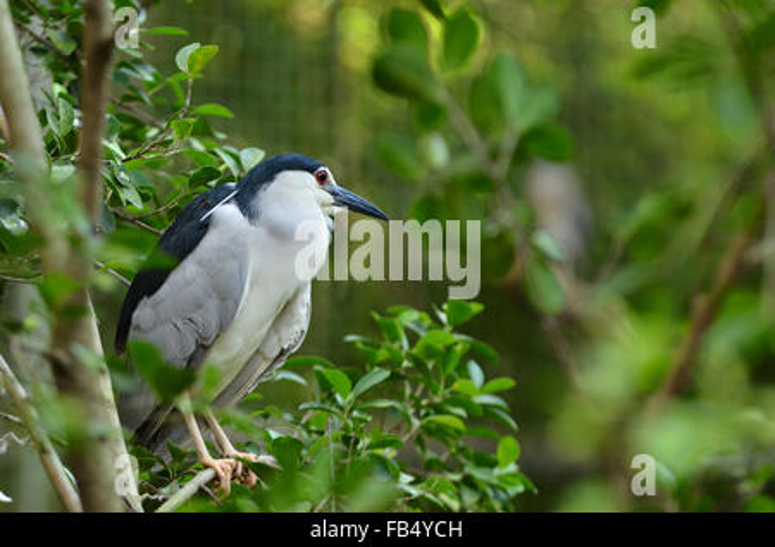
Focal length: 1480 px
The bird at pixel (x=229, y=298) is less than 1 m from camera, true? No.
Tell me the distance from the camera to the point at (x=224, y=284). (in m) Approx. 1.79 m.
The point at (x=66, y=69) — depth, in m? Approx. 1.69 m.
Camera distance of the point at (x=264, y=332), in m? Approx. 1.85 m.
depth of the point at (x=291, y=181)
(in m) Approx. 1.83 m.
